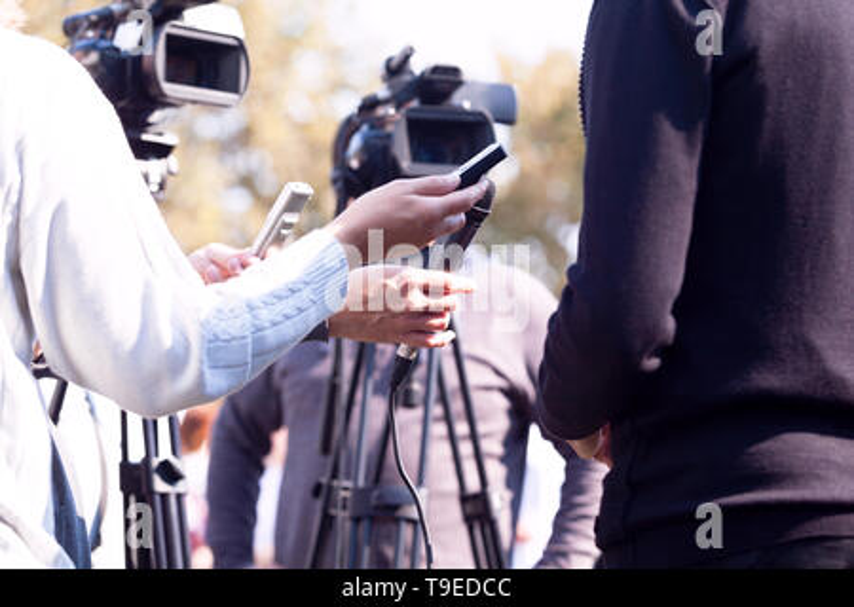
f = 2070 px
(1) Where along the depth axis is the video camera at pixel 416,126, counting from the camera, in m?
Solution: Roughly 2.59 meters.
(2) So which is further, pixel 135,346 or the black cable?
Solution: The black cable.
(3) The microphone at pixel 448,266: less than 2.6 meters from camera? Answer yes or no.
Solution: Yes.
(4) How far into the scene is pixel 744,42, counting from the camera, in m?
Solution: Roughly 1.75 meters.
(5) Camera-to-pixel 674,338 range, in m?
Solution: Roughly 1.79 meters.
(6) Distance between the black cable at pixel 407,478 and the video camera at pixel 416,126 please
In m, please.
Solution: Roughly 0.74 meters.
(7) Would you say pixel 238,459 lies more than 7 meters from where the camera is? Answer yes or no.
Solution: No.
